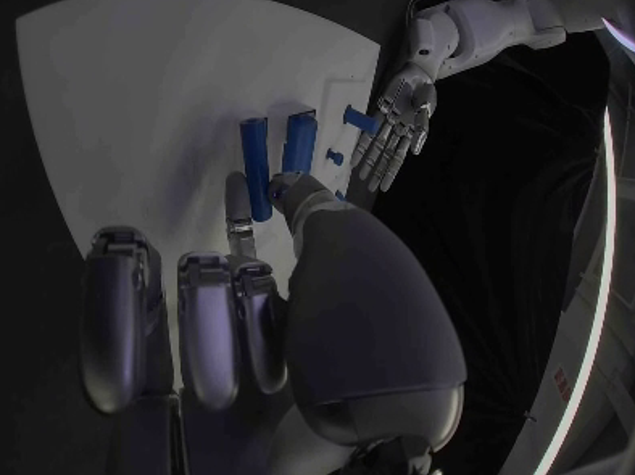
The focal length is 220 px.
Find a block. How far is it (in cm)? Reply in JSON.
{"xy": [300, 140], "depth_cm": 16.2}
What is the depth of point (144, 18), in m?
0.066
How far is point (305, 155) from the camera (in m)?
0.171
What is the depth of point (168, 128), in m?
0.101
